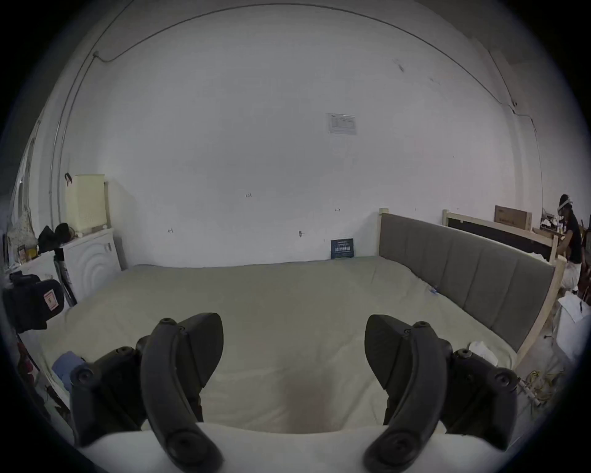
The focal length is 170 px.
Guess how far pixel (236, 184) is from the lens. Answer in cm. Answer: Close to 109 centimetres.
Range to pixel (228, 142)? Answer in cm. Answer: Close to 102 centimetres.
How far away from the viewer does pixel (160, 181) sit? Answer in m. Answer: 1.02 metres.
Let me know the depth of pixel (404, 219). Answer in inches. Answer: Roughly 36 inches from the viewpoint.
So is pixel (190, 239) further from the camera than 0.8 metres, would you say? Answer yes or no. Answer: Yes
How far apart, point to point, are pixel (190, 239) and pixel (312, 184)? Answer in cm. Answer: That's roughly 96 centimetres.
